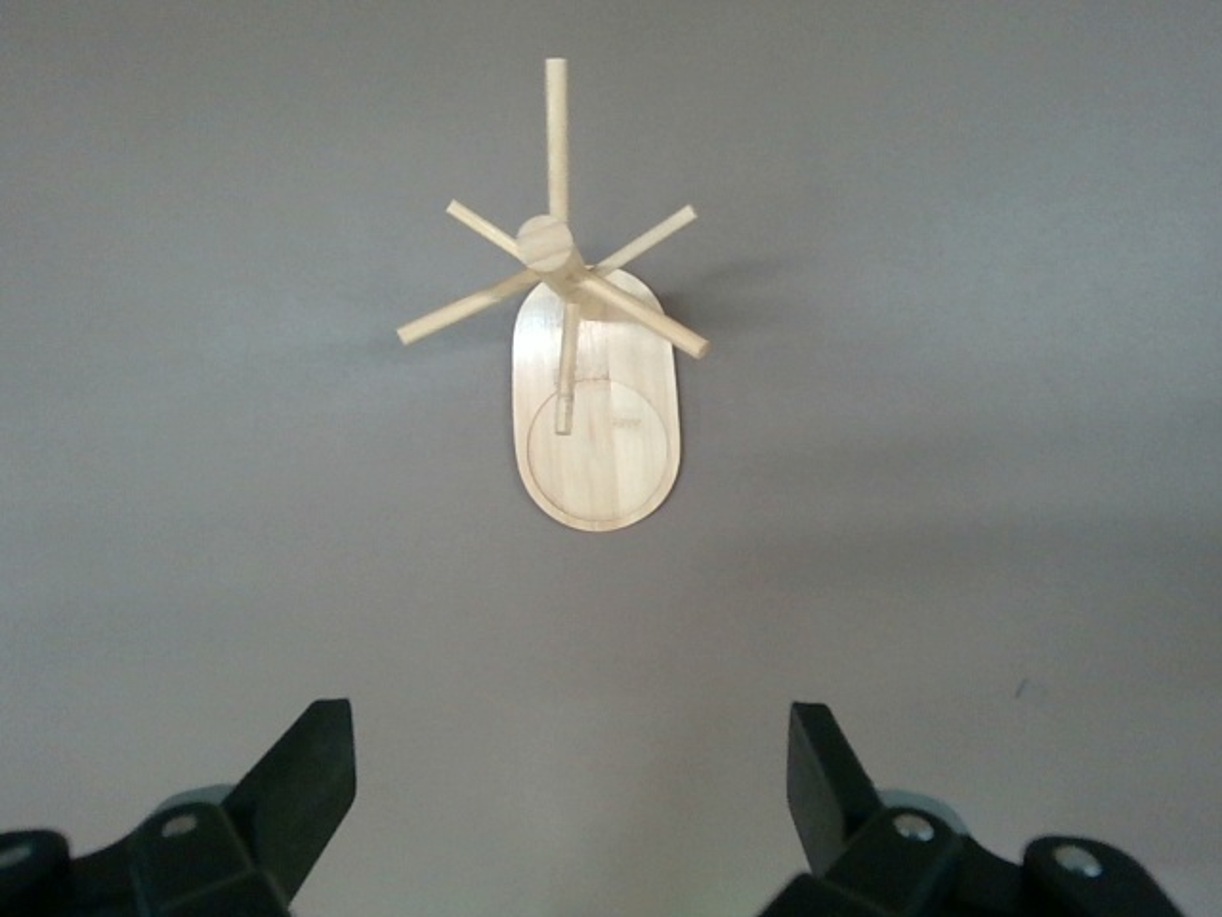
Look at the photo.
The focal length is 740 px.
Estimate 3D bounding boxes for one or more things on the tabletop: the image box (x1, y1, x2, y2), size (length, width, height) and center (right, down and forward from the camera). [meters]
1. wooden mug rack: [399, 59, 708, 531], [0.236, 0.215, 0.288], [-0.016, -0.059, 0.477] m

